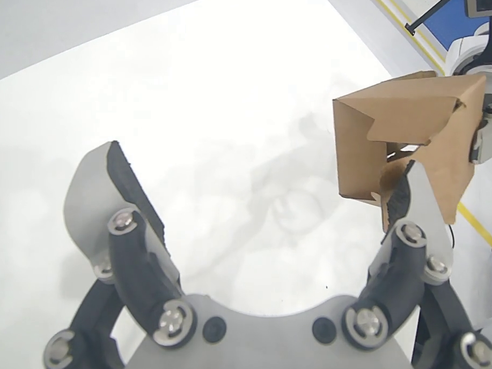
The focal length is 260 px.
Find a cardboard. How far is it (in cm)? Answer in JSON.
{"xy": [427, 110], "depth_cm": 14.2}
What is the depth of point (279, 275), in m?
0.29
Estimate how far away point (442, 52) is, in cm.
263.6
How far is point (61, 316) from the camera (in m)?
0.18
